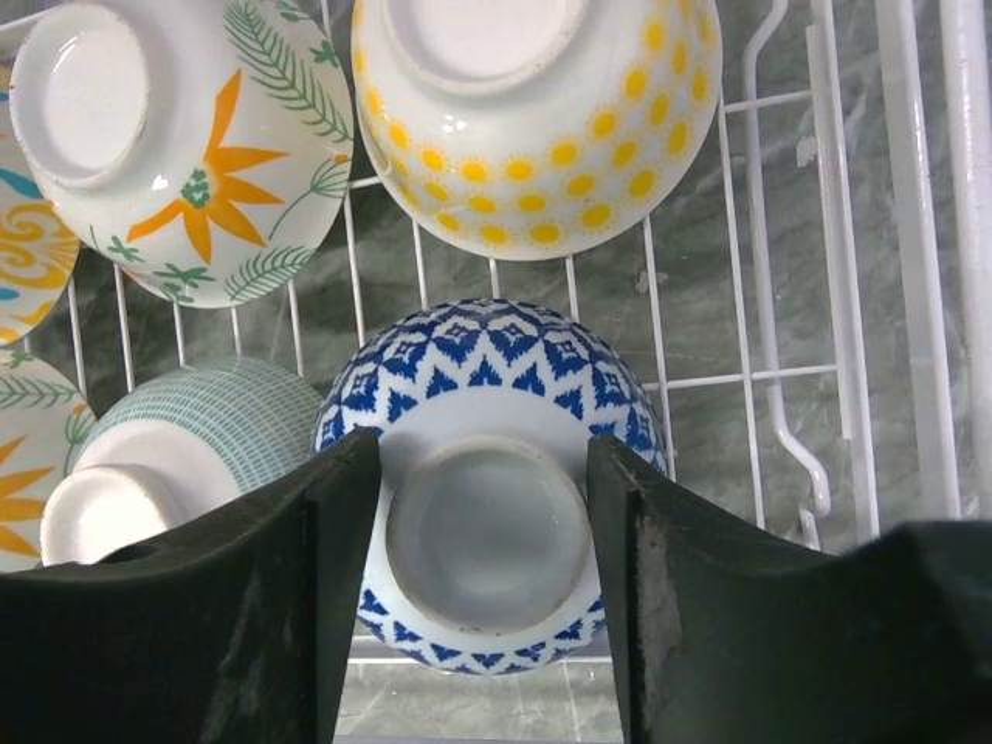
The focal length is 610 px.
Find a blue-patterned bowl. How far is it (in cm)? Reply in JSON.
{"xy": [487, 394], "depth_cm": 15.5}
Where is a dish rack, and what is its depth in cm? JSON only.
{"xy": [921, 309], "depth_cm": 12.8}
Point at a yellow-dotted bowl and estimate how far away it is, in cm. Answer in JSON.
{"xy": [529, 124], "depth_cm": 15.5}
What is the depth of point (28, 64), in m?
0.187
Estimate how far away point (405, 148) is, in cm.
17.2
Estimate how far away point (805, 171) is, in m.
0.225
